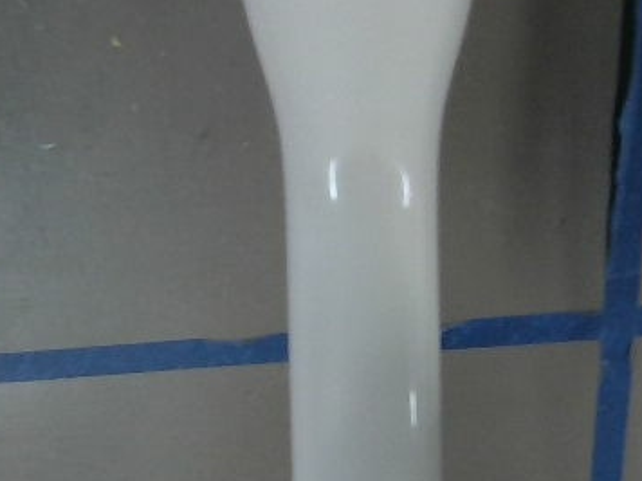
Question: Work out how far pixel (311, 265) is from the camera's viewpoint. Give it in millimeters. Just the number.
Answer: 127

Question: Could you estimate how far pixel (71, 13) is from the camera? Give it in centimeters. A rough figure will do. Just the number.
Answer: 21

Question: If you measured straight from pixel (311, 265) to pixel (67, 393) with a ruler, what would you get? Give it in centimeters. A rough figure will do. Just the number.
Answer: 15

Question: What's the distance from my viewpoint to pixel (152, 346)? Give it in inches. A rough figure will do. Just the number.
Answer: 10

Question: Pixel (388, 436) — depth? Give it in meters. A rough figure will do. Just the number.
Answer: 0.13

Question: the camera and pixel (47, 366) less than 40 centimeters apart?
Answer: yes

